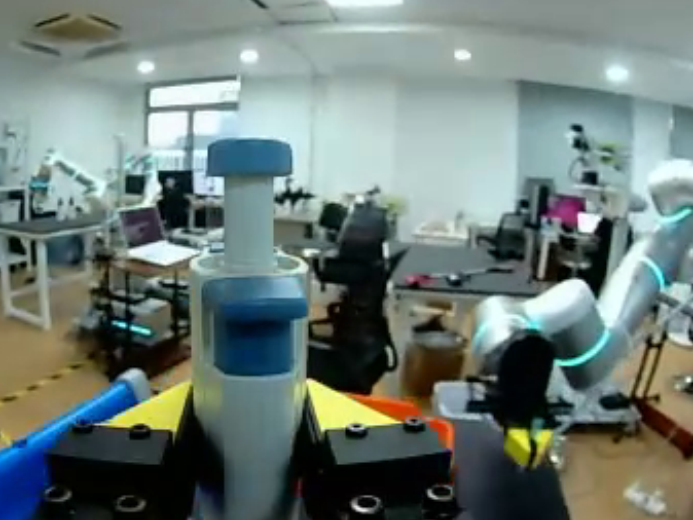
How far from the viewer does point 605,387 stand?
2261mm

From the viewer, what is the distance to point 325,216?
2.858 meters

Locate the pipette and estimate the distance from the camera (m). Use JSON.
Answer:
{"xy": [249, 387], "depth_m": 0.084}

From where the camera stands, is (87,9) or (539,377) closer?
(539,377)

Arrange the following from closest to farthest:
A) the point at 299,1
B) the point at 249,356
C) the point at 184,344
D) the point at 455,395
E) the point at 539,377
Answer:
the point at 249,356 → the point at 539,377 → the point at 455,395 → the point at 184,344 → the point at 299,1

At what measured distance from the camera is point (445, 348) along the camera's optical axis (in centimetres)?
243.8

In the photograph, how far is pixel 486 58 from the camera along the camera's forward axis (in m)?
4.213

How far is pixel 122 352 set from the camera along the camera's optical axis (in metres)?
2.342

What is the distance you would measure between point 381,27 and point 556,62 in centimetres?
202.2

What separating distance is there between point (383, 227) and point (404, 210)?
1983 millimetres

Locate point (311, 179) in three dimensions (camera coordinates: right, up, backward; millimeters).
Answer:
(-430, 1010, -5462)

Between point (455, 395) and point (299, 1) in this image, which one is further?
point (299, 1)

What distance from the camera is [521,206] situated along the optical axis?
5120 millimetres

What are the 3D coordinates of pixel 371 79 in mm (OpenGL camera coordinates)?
(378, 2218, -5119)

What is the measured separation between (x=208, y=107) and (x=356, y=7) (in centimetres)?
291.3

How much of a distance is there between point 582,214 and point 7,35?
6.730m

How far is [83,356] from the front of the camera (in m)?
2.357

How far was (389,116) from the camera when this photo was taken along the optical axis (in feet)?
17.011
